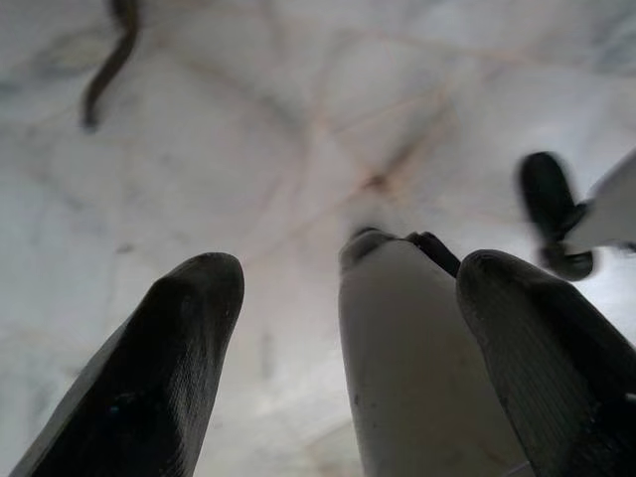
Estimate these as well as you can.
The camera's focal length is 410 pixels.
<question>what depth is the surface at (416, 100) at
A: 61 centimeters
B: 88 centimeters</question>
<answer>A</answer>
<question>how far away is the surface at (269, 269) from the camera in this shot
A: 67 centimeters
B: 113 centimeters</question>
<answer>A</answer>
<question>Say whether the surface at (262, 362) is located less than 140 centimeters from the camera that shot this.
A: Yes
B: No</question>
<answer>A</answer>
